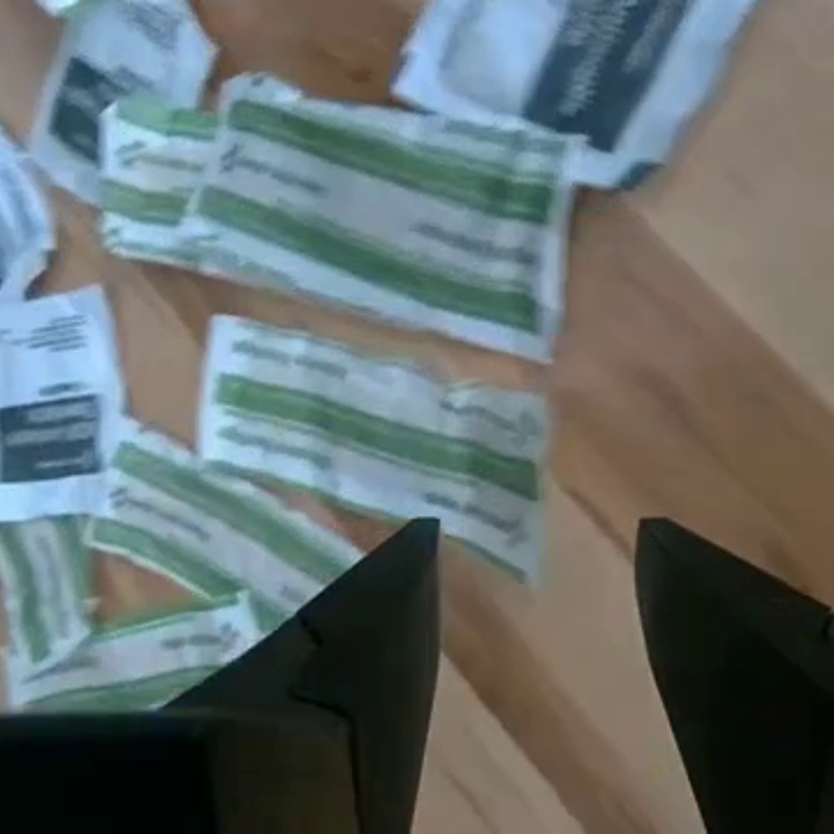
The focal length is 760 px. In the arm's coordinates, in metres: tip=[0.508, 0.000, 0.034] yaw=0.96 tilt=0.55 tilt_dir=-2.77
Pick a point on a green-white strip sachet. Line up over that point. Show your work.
Green-white strip sachet: at (332, 420)
Where the gripper would land: (615, 507)
Error right in the image: about -0.059 m
Error up in the image: about 0.013 m
Image right, in the arm's axes = (cos(yaw), sin(yaw)) = (cos(0.96), sin(0.96)) = (0.574, 0.819)
Image up, in the arm's axes = (-sin(yaw), cos(yaw)) = (-0.819, 0.574)
Move = error right * image right + error up * image up = -0.059 * (0.574, 0.819) + 0.013 * (-0.819, 0.574) = (-0.045, -0.041) m
New position = tip + move = (0.508, 0.000) + (-0.045, -0.041) = (0.463, -0.041) m
Length of the move = sqrt((-0.045)^2 + (-0.041)^2) = 0.061 m
Lined up before the move (within 0.02 m)? 0.061 >= 0.02, so no
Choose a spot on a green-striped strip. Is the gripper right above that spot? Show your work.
Green-striped strip: at (429, 286)
Where the gripper would land: (615, 507)
Error right in the image: about -0.034 m
Error up in the image: about 0.041 m
Image right, in the arm's axes = (cos(yaw), sin(yaw)) = (cos(0.96), sin(0.96)) = (0.574, 0.819)
Image up, in the arm's axes = (-sin(yaw), cos(yaw)) = (-0.819, 0.574)
Move = error right * image right + error up * image up = -0.034 * (0.574, 0.819) + 0.041 * (-0.819, 0.574) = (-0.053, -0.004) m
New position = tip + move = (0.508, 0.000) + (-0.053, -0.004) = (0.455, -0.004) m
Length of the move = sqrt((-0.053)^2 + (-0.004)^2) = 0.053 m
Lined up (within 0.02 m)? 0.053 >= 0.02, so no
